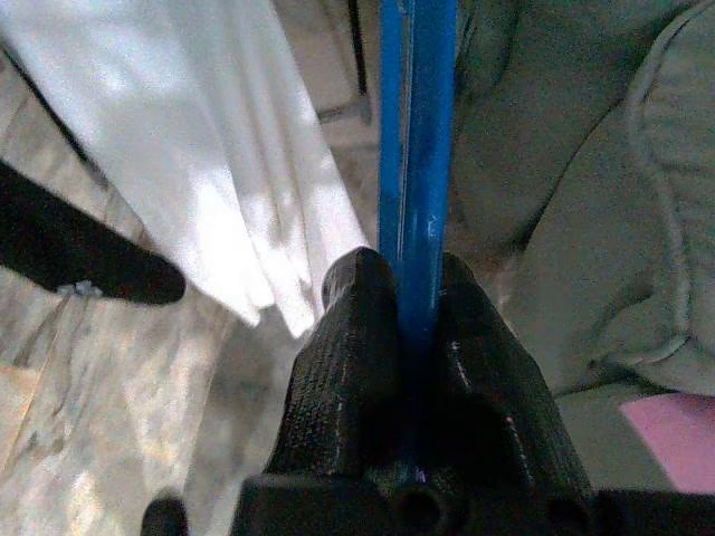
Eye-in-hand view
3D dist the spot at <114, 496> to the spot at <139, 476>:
1.7 inches
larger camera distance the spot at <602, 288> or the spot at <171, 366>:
the spot at <171, 366>
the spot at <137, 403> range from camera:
29.5 inches
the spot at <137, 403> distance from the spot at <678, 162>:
31.2 inches
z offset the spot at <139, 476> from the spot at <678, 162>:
16.9 inches
